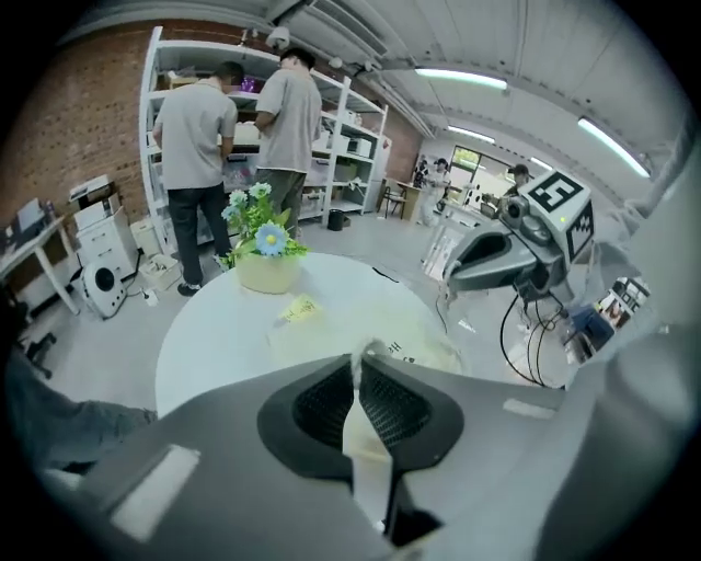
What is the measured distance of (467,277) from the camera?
0.171 meters

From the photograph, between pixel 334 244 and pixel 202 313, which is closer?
pixel 202 313

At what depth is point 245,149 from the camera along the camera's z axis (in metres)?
1.188

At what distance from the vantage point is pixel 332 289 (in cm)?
31.5

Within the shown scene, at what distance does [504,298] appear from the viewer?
1.704 meters

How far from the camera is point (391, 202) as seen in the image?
11.427 ft

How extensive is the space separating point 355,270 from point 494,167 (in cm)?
544.5

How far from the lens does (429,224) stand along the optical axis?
3.211 meters

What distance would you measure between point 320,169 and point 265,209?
1929 mm

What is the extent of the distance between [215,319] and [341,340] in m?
0.201

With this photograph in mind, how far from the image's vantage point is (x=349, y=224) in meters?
2.423

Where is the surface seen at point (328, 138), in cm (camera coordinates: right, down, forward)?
(-31.9, -157.8, 164.8)

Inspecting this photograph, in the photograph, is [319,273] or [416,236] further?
[416,236]

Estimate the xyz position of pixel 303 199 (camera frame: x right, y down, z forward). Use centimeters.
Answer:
(-60.9, -85.5, 184.8)

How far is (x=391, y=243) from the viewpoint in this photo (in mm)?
2269

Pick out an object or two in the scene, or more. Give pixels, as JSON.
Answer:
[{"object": "drawstring", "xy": [368, 445]}]

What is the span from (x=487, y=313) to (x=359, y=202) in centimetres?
263.2

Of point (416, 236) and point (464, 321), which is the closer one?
point (464, 321)
